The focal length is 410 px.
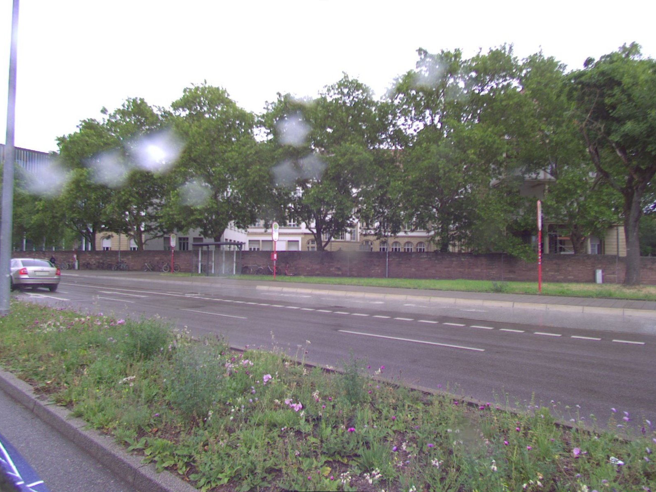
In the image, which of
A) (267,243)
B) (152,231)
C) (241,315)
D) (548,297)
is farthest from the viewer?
(267,243)

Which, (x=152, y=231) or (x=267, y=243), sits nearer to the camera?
(x=152, y=231)

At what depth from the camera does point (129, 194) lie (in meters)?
36.1

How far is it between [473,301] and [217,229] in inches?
1039

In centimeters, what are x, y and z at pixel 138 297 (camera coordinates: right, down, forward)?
(-782, 208, 1688)

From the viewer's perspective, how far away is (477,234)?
3282 centimetres

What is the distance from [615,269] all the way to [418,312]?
1161 inches

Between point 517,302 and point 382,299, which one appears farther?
point 382,299

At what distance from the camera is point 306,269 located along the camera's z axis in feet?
124

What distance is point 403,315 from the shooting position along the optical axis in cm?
1207

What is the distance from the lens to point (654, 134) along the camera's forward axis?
15.9m

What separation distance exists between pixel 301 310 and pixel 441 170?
18.7 metres

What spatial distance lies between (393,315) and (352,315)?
1.20m

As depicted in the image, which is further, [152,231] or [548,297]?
[152,231]

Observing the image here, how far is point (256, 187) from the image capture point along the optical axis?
122 feet

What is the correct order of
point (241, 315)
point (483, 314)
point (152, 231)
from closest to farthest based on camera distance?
point (241, 315)
point (483, 314)
point (152, 231)

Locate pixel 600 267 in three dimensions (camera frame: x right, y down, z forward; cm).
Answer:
(2251, 173, 3392)

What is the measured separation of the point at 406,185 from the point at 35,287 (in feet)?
95.6

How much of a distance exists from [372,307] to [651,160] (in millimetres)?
13526

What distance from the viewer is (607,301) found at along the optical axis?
13648 millimetres

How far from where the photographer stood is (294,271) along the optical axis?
37913 millimetres

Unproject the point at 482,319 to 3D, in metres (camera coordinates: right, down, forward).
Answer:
(4.36, 2.01, 11.58)

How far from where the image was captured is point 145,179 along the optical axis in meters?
38.9
